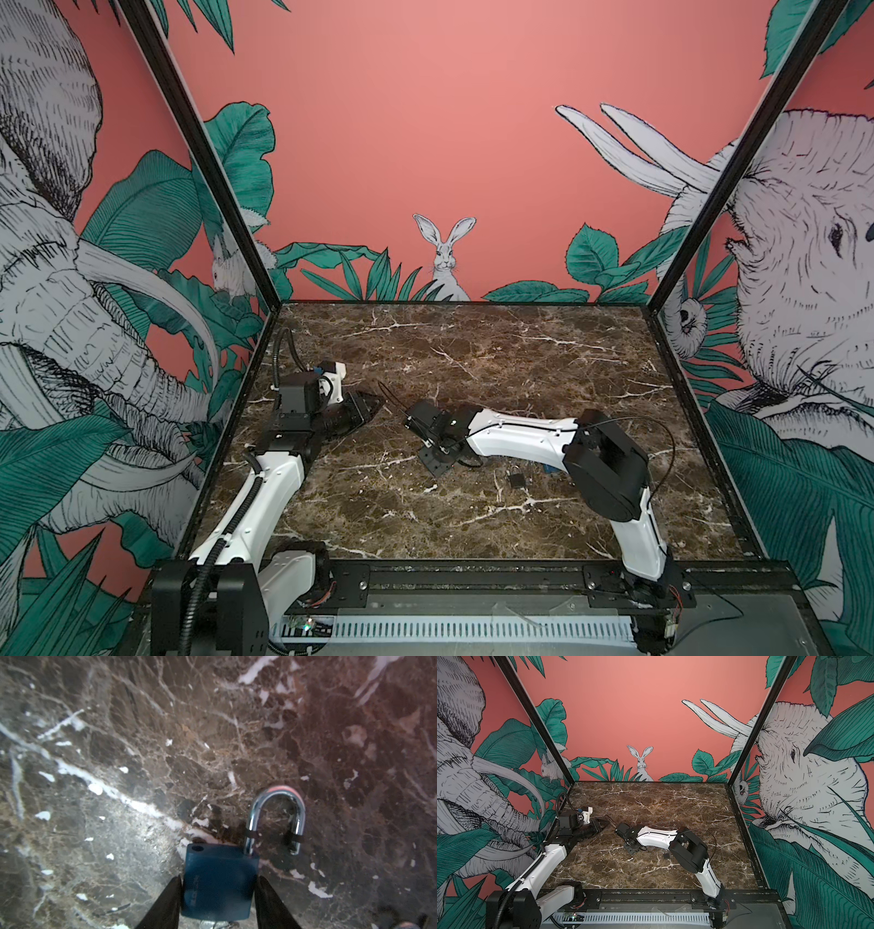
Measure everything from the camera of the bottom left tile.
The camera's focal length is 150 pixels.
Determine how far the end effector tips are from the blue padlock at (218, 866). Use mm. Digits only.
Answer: 17
